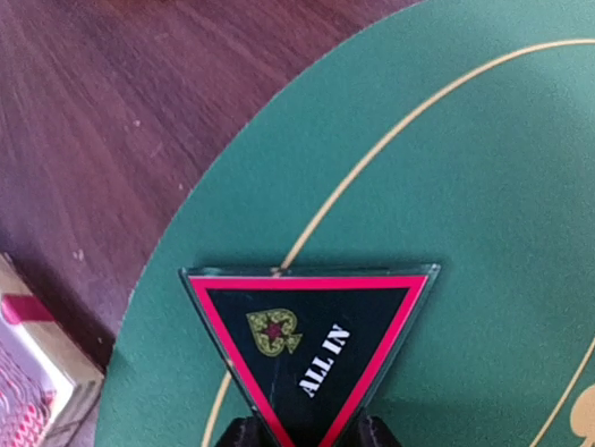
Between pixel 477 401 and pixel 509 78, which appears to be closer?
pixel 477 401

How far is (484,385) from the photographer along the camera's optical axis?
0.09 m

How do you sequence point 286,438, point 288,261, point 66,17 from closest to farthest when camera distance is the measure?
1. point 286,438
2. point 288,261
3. point 66,17

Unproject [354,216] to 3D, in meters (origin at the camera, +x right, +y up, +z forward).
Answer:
(0.016, 0.002, 0.108)

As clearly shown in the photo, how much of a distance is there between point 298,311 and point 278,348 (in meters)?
0.01

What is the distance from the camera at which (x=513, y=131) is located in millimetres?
112

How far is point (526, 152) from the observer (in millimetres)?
110

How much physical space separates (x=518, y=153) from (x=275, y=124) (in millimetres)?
79

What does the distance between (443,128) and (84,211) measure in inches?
4.76

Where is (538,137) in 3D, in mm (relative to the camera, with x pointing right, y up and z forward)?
(82, 29, 111)

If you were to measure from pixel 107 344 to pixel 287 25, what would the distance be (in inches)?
4.93

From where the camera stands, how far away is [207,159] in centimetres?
11.8

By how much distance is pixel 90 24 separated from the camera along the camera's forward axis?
5.48 inches

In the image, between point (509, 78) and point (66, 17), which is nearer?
point (509, 78)

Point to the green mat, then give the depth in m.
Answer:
(499, 166), 0.109 m

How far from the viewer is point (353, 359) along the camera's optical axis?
8.9 cm

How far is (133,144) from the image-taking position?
12.1 cm

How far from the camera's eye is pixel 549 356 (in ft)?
0.31

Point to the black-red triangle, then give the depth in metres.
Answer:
(306, 347), 0.091 metres
